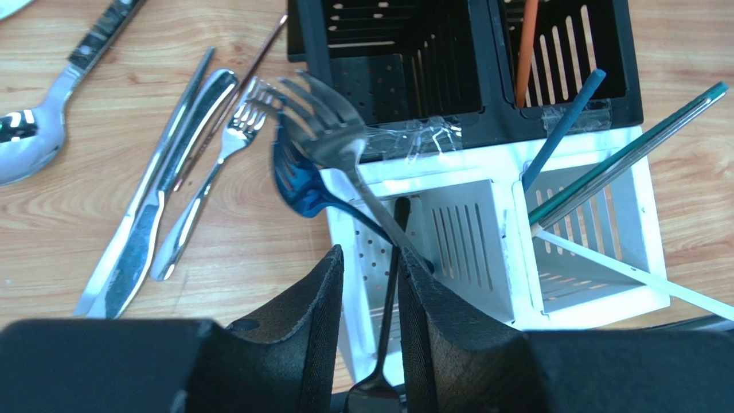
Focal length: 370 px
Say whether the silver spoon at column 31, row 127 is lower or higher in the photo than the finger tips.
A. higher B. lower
A
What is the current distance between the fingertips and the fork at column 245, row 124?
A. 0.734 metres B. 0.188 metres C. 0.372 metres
B
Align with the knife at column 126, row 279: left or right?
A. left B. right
A
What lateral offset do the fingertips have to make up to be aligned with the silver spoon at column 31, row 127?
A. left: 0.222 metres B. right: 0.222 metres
A
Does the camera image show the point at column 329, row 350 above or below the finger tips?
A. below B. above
A
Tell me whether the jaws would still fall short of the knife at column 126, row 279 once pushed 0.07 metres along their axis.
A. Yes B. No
B
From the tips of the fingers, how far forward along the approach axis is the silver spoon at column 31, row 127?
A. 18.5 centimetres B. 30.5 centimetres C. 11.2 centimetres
C
